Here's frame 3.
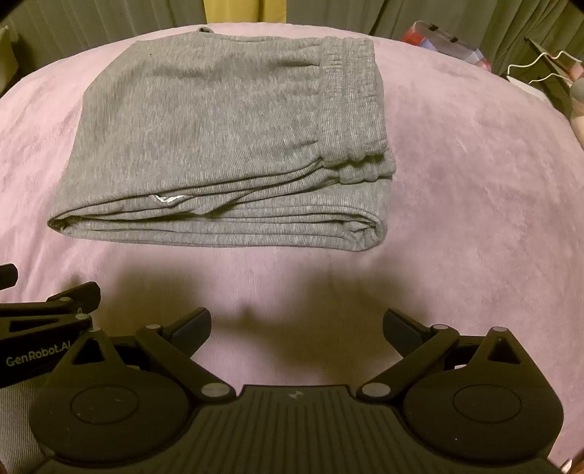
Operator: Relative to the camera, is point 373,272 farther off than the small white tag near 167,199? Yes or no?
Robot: yes
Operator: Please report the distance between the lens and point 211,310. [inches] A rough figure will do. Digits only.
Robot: 8
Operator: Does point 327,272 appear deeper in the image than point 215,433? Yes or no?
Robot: yes
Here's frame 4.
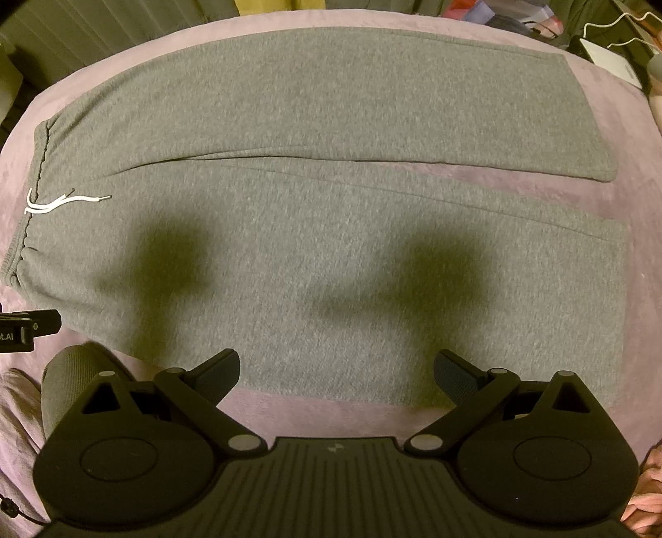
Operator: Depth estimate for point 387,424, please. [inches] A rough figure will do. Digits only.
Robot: 11
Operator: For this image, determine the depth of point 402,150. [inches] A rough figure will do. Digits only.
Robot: 12
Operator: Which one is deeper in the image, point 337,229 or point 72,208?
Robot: point 72,208
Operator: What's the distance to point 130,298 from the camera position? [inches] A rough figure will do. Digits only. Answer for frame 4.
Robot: 12
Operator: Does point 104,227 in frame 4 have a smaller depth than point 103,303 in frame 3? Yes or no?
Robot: no
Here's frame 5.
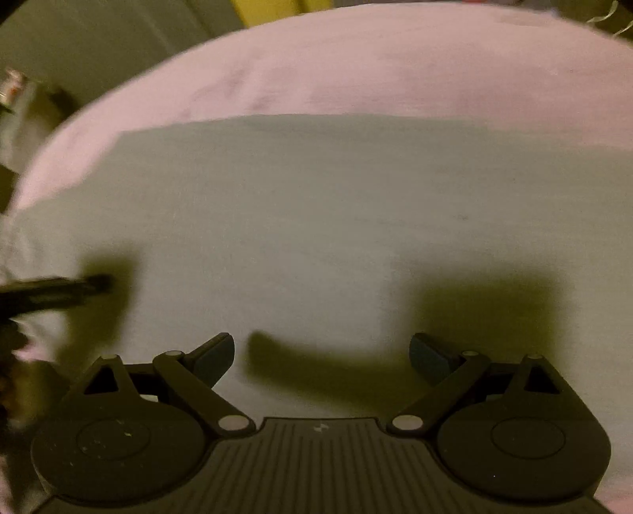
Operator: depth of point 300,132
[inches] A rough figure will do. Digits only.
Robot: 9
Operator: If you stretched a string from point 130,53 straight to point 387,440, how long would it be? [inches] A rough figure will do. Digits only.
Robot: 58
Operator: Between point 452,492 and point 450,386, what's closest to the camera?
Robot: point 452,492
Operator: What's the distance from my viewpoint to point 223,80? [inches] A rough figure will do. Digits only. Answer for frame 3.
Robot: 9
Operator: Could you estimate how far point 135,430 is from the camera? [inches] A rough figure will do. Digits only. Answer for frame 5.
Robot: 2
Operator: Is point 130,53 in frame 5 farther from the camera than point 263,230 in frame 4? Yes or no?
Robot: yes
